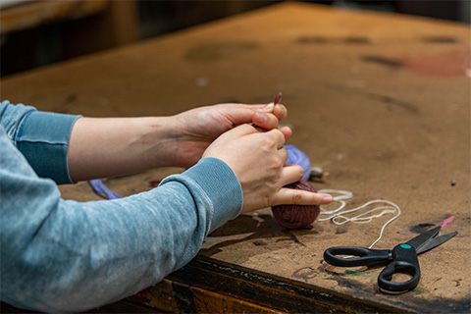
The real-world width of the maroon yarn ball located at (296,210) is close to 64 mm.
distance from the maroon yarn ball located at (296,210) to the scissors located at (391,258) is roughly 161 mm
